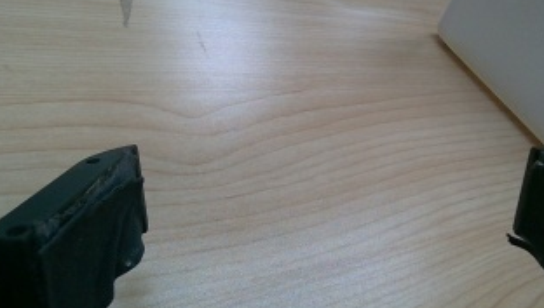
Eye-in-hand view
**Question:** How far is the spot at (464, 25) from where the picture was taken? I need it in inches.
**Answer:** 9.6 inches

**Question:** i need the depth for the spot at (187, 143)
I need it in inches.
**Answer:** 5.8 inches

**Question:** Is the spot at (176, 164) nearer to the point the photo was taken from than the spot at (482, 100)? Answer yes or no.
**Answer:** yes

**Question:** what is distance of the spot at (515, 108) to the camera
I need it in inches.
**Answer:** 8.6 inches

